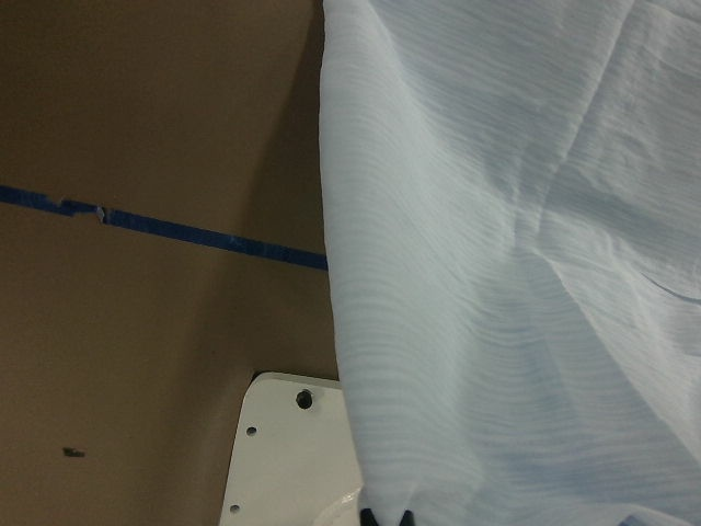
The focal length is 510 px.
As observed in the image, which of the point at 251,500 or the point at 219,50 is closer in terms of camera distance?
the point at 219,50

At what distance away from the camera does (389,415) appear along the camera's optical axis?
0.170 m

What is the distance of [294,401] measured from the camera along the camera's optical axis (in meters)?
0.350

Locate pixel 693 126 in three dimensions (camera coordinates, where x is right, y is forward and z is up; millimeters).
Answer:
(233, 345, 95)

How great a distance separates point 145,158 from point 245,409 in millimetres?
177

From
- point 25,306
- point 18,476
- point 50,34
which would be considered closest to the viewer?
point 50,34

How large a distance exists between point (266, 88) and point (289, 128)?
0.028m

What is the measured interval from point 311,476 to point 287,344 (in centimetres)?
9.9

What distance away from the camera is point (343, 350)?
0.602ft

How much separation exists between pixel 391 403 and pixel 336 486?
225 millimetres

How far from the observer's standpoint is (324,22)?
0.997ft

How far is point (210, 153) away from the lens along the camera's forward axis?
1.043 feet

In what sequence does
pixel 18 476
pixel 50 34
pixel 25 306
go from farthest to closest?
pixel 18 476 → pixel 25 306 → pixel 50 34

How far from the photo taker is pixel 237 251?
332 mm

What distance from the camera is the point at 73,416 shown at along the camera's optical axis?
342mm

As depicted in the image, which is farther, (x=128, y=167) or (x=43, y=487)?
(x=43, y=487)

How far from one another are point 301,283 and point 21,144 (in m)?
0.188

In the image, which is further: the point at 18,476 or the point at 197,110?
the point at 18,476

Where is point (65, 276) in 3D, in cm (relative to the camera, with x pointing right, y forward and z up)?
(-18.1, 32.2, -0.7)

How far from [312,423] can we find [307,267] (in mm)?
109

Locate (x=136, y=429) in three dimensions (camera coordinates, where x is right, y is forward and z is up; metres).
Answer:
(-0.147, 0.349, -0.112)

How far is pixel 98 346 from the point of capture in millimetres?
334

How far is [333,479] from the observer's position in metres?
0.366
